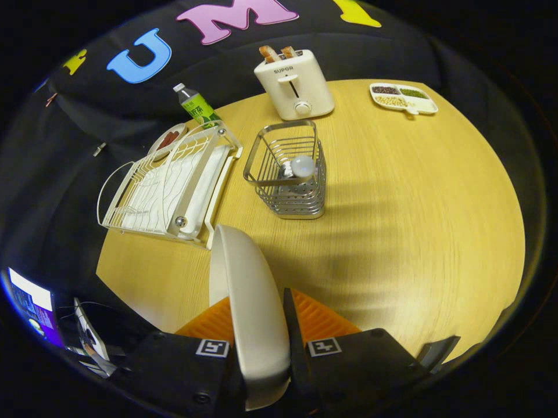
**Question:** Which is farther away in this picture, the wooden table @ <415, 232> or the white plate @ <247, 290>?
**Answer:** The more distant is the wooden table.

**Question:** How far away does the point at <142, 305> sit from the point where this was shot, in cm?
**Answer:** 27.9 cm from the camera.

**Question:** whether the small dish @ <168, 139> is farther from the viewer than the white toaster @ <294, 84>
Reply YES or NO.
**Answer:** YES.

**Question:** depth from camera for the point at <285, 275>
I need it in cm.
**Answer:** Roughly 22.6 cm from the viewpoint.

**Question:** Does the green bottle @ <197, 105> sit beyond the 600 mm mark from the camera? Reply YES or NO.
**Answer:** NO.

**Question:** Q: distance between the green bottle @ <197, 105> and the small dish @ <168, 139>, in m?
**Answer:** It comes to 0.271 m.

